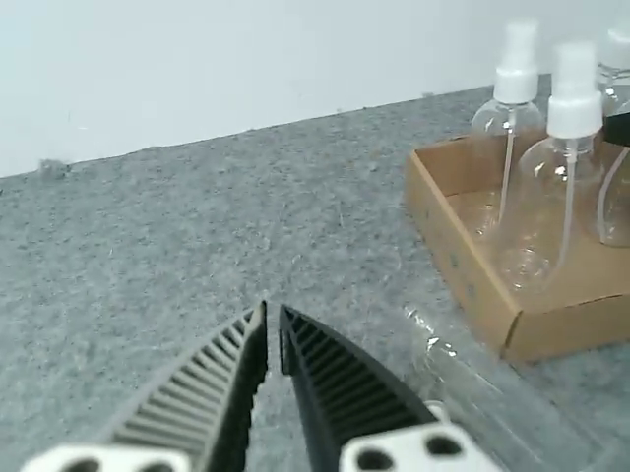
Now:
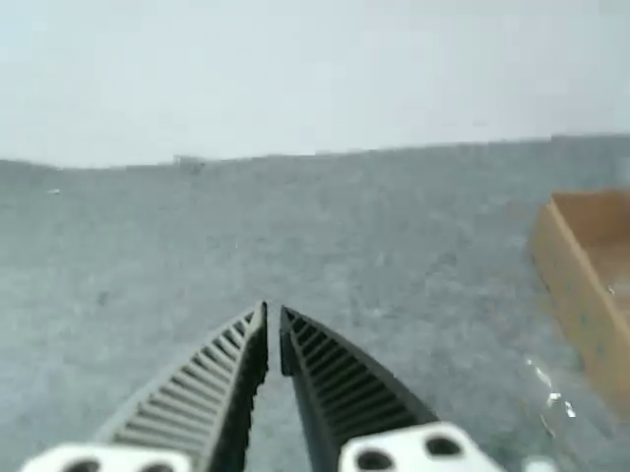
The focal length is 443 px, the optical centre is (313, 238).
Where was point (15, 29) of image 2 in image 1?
out of view
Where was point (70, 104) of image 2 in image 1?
out of view
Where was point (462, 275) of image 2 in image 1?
[344, 242]
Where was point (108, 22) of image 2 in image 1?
out of view
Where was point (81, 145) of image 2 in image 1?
out of view
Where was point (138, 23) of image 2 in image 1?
out of view
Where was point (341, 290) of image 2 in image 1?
[229, 278]
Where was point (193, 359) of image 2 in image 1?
on the gripper
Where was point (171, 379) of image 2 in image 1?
on the gripper
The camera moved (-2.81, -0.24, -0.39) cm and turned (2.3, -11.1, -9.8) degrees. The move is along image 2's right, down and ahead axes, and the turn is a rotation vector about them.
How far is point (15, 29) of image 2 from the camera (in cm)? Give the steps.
Same point in image 1: out of view, so can't triangulate
Depth ≈ 52.6 cm
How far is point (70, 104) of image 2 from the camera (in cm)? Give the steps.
Same point in image 1: out of view, so can't triangulate
Depth ≈ 59.8 cm
